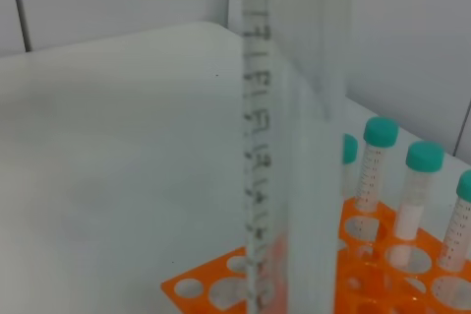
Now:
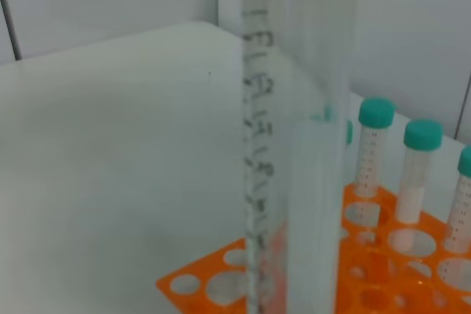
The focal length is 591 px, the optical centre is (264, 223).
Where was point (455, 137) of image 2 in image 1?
[454, 154]
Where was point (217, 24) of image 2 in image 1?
[226, 25]
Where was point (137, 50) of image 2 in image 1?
[146, 50]
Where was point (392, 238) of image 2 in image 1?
[390, 253]
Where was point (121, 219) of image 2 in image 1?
[125, 219]
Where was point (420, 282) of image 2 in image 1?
[414, 298]
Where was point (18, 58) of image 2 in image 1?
[28, 50]
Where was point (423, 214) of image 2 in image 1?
[420, 231]
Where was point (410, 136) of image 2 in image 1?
[412, 158]
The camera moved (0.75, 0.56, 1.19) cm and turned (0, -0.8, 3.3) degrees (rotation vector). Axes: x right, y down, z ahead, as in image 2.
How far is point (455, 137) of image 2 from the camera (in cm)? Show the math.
Same point in image 1: (454, 154)
Lens distortion: small
Corrected for the turn = (454, 154) rotated by (0, 0.8, -3.3) degrees = (459, 143)
Disparity in y = 143 - 137 = 6 px, too small to triangulate
Depth ≈ 58.7 cm
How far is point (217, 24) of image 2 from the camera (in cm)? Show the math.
Same point in image 1: (226, 25)
Lens distortion: small
Corrected for the turn = (226, 25) rotated by (0, 0.8, -3.3) degrees = (223, 27)
Disparity in x = 223 - 217 = 6 px, too small to triangulate
Depth ≈ 80.6 cm
